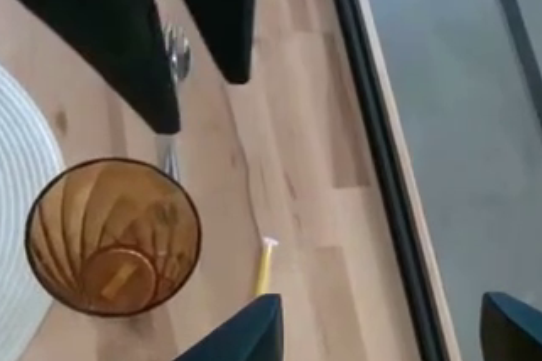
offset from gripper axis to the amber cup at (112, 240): Left by 0.188 m and down by 0.100 m.
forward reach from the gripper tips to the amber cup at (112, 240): 0.297 m.
